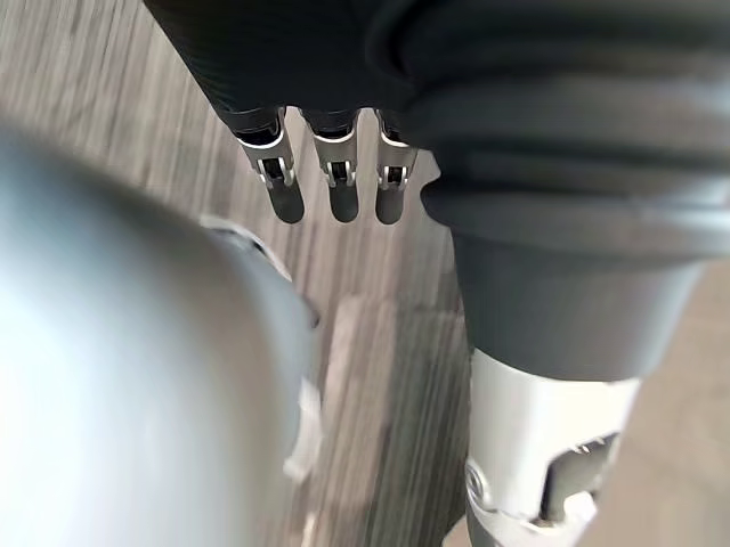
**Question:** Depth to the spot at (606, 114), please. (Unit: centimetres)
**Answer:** 4.6 cm

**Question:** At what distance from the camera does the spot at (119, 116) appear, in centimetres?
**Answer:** 46.9 cm

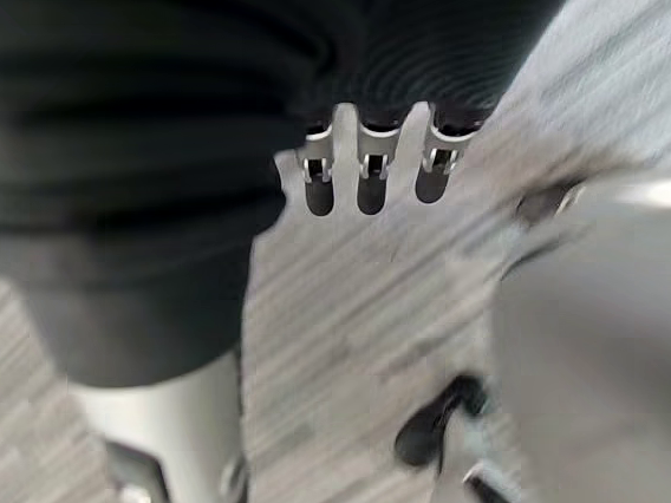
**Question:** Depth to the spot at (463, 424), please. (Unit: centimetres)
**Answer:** 48.6 cm

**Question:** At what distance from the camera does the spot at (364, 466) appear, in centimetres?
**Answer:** 61.4 cm

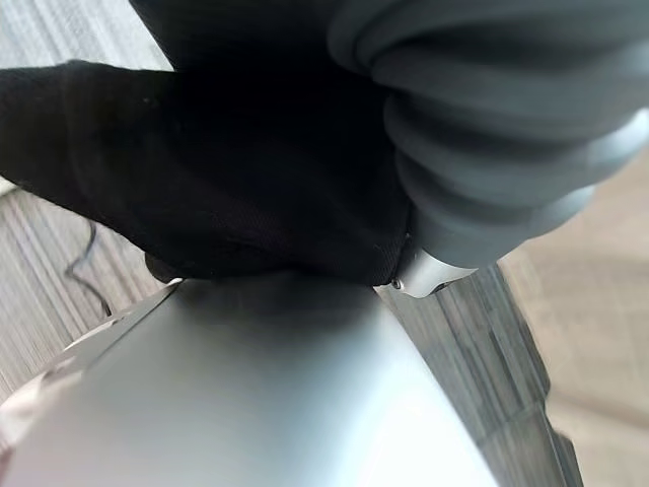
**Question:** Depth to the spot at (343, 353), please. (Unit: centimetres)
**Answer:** 7.3 cm

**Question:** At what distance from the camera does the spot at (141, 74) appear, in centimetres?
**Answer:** 7.7 cm

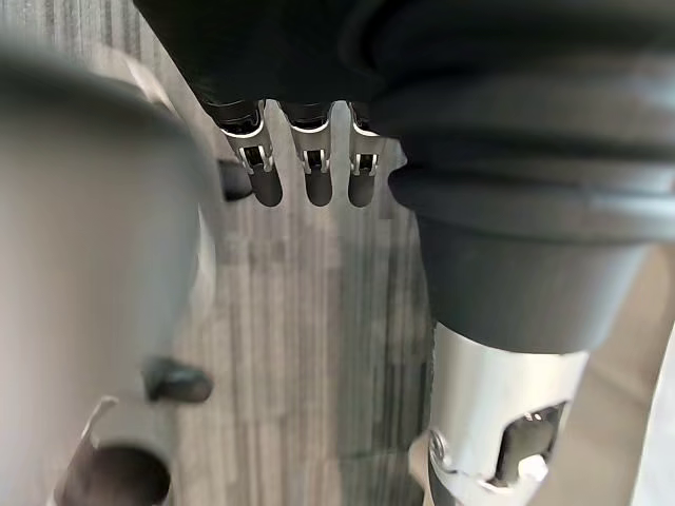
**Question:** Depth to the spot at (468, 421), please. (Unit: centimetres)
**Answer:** 6.9 cm

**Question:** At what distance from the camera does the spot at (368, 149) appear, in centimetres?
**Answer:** 15.0 cm

